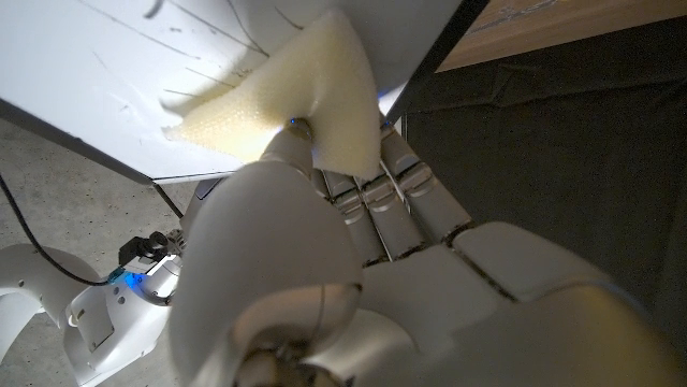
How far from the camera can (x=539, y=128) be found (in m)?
0.51

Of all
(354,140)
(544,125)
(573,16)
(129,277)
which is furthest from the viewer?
(544,125)

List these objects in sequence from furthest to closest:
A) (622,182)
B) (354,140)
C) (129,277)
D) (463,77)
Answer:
1. (463,77)
2. (622,182)
3. (129,277)
4. (354,140)

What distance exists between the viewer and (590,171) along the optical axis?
446mm

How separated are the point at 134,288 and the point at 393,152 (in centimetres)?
26.6

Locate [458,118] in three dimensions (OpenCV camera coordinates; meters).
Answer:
(0.347, -0.214, 0.687)

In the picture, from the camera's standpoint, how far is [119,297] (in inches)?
9.08

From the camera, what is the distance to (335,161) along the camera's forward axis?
120 millimetres

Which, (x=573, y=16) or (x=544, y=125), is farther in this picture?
(x=544, y=125)

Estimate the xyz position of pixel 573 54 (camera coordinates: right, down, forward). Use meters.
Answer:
(0.434, -0.247, 0.441)

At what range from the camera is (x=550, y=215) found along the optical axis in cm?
51.8

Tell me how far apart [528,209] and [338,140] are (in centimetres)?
62.6

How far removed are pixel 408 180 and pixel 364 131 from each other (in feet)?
0.10

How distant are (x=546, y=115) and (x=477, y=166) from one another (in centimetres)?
18.8

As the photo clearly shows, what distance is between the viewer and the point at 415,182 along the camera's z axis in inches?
4.24

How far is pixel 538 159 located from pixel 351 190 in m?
0.59

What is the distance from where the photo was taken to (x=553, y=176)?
50.2cm

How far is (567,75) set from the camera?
17.86 inches

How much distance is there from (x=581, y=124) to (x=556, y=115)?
4.4 centimetres

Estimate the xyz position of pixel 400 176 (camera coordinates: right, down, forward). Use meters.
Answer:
(0.029, -0.010, 0.112)

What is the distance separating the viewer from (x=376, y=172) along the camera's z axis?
119mm

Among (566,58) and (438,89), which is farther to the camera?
(438,89)

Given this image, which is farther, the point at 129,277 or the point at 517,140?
the point at 517,140
